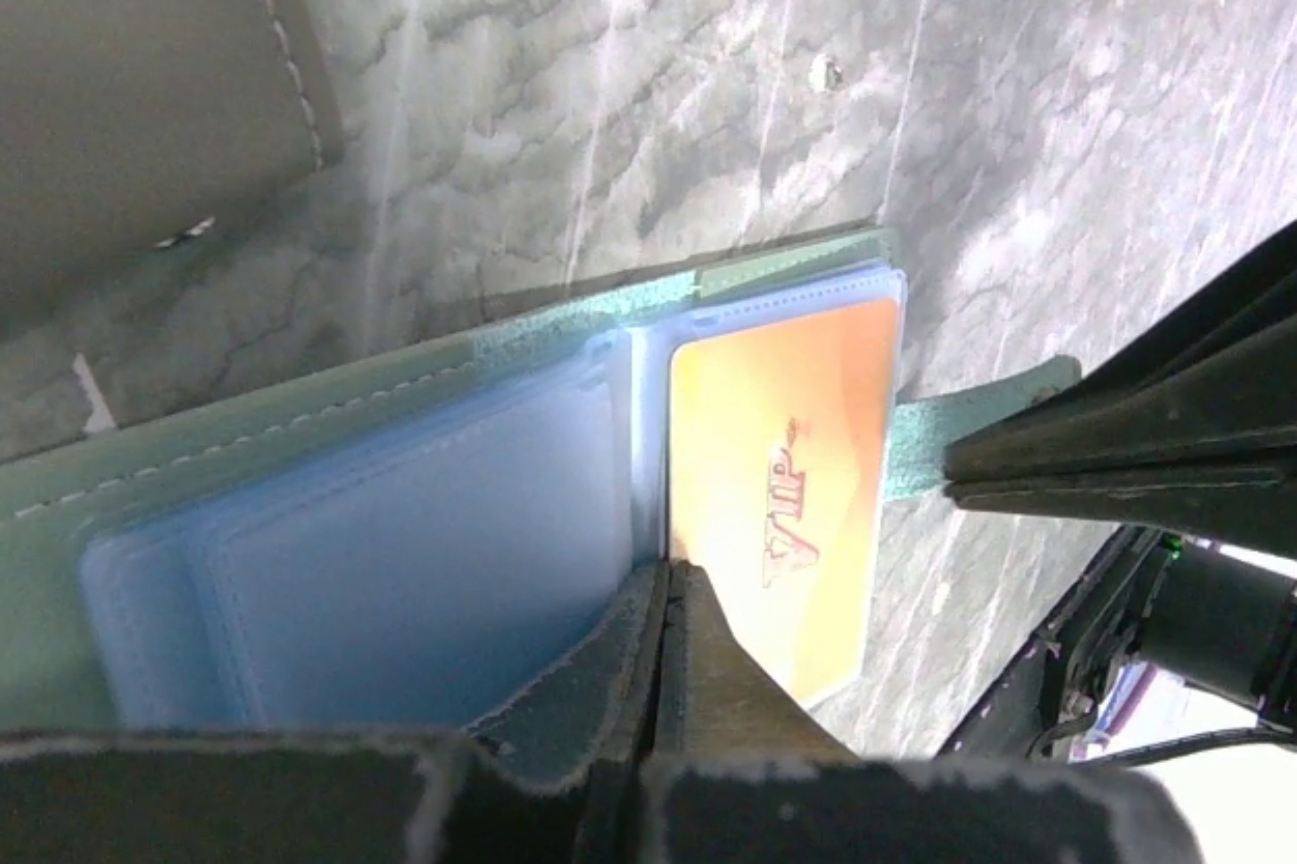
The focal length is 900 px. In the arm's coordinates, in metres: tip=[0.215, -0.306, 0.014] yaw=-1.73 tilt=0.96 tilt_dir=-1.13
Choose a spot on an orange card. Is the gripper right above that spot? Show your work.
Orange card: pixel (780, 390)
Where the gripper would land: (644, 566)
Gap right in the image: about 0.025 m
Gap up in the image: about 0.027 m
Image right, in the arm's axes = (cos(yaw), sin(yaw)) = (cos(-1.73), sin(-1.73)) = (-0.159, -0.987)
Image up, in the arm's axes = (-sin(yaw), cos(yaw)) = (0.987, -0.159)
Move = gap right * image right + gap up * image up = 0.025 * (-0.159, -0.987) + 0.027 * (0.987, -0.159) = (0.023, -0.029) m
Target = tip + move = (0.215, -0.306) + (0.023, -0.029) = (0.238, -0.335) m
Distance to move = sqrt(0.023^2 + (-0.029)^2) = 0.037 m
Lined up (within 0.02 m)? 0.037 >= 0.02, so no
